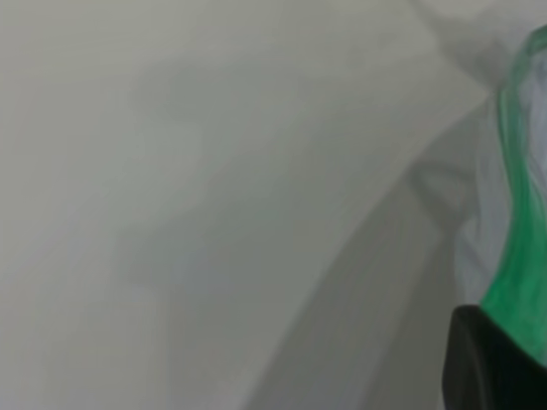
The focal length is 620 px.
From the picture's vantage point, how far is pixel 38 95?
335 millimetres

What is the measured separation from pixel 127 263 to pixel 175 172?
0.176 ft

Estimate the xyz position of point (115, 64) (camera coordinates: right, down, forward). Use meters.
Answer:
(-0.088, -0.078, 0.346)

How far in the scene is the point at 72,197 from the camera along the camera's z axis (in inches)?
12.26

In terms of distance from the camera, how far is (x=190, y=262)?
0.30m

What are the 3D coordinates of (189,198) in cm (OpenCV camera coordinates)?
(-4.2, -0.3, 31.2)

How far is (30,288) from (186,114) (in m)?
0.12

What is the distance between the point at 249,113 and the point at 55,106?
0.342ft

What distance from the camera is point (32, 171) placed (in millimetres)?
317

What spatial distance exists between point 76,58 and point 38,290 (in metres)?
0.14

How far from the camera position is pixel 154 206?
310mm

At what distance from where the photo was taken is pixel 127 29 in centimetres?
35.6

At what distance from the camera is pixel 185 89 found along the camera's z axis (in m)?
0.34

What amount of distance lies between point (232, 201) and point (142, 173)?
1.96 inches

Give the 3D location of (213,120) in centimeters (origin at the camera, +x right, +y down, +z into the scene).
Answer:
(-3.2, -4.5, 33.0)

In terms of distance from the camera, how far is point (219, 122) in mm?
329

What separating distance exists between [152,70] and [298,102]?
8.4 centimetres

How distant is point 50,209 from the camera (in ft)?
1.01
